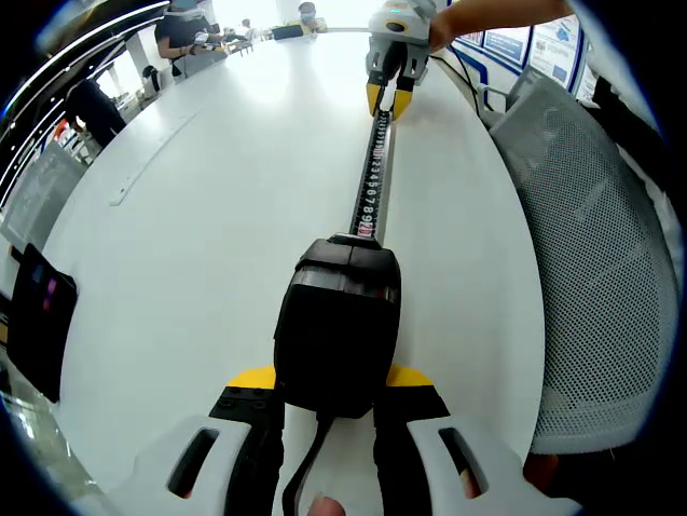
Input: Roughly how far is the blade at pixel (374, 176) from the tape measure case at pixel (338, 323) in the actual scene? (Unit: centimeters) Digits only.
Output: 17.2
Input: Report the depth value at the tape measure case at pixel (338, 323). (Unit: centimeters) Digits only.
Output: 7.2
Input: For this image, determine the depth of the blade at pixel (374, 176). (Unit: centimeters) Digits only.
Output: 20.9
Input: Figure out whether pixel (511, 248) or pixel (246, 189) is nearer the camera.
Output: pixel (511, 248)
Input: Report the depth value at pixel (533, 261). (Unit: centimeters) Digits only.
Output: 17.9
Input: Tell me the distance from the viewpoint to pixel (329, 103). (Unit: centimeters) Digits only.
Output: 32.0
